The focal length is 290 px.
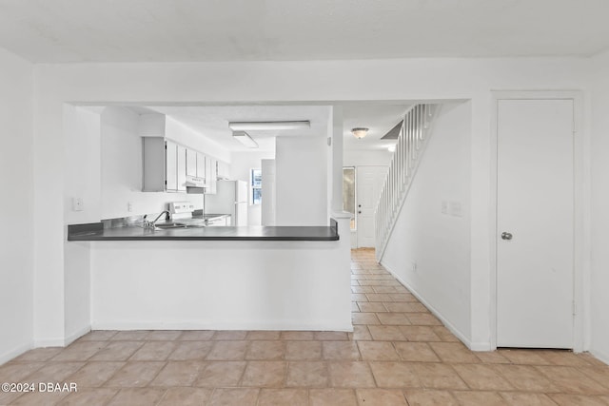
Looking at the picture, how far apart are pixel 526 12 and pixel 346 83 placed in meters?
1.26

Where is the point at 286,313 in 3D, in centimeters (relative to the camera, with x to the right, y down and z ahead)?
(-18, 111, 296)

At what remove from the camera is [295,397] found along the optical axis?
194 centimetres

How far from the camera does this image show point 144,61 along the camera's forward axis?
2.57 meters

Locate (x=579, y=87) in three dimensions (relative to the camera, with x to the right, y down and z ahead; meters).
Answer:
(2.32, -0.97, 2.49)

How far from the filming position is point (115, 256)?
2.97m

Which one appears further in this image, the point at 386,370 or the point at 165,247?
the point at 165,247

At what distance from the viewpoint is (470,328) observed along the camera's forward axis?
8.47 ft

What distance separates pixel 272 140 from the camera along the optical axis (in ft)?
19.4

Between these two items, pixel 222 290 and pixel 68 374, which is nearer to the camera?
pixel 68 374

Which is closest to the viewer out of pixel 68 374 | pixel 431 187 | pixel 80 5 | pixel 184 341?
pixel 80 5

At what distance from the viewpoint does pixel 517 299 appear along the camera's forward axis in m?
2.55

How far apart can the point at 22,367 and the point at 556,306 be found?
4.39 m

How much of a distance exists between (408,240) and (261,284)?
93.5 inches

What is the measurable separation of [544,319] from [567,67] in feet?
7.07

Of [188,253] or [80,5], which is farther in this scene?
[188,253]

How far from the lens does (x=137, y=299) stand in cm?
297

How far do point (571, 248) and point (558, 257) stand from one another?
0.13 metres

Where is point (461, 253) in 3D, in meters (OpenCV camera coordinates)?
(1.45, 0.47, 2.73)

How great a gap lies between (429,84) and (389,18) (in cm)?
82

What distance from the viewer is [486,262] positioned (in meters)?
2.56

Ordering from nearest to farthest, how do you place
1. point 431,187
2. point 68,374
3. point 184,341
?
point 68,374 < point 184,341 < point 431,187

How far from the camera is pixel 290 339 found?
2742 mm
